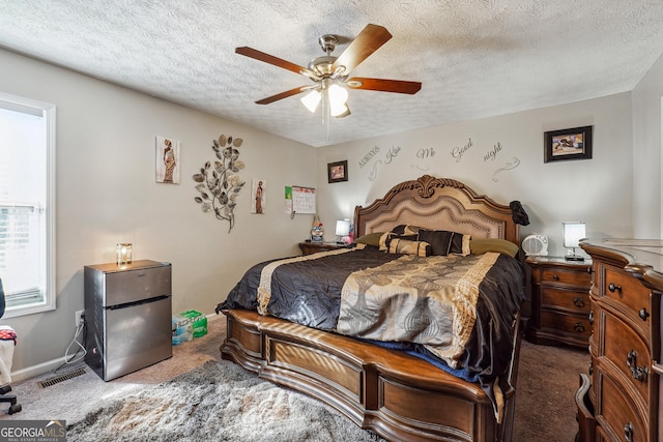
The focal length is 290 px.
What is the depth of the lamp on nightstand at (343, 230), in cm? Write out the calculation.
Endpoints: (344, 219), (343, 243)
True size ≈ 38.2 cm
Size in the image = √((344 − 343)² + (243 − 219)²) = 24 px
Depth = focal length × true size / size in the image = 290 × 38.2 / 24 = 461.6 cm
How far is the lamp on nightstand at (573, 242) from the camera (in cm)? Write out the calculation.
Endpoints: (574, 222), (575, 260)
True size ≈ 38.4 cm
Size in the image = √((575 − 574)² + (260 − 222)²) = 38 px
Depth = focal length × true size / size in the image = 290 × 38.4 / 38 = 293.1 cm
